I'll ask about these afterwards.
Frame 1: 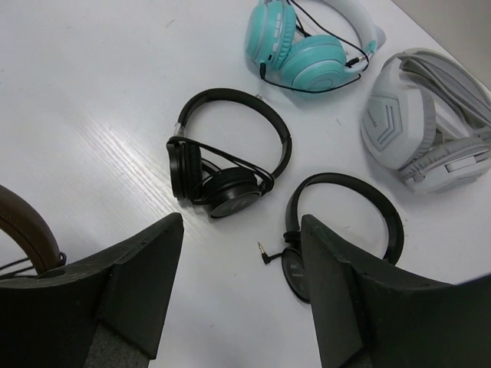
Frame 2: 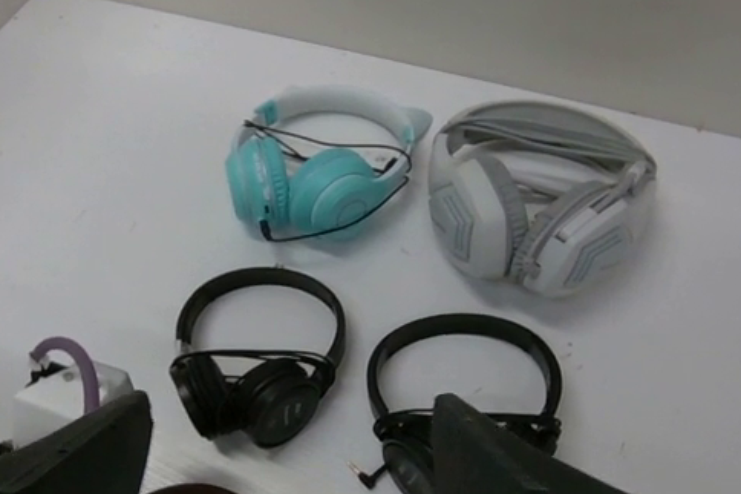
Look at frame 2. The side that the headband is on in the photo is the left.
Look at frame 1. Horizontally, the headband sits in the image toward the right.
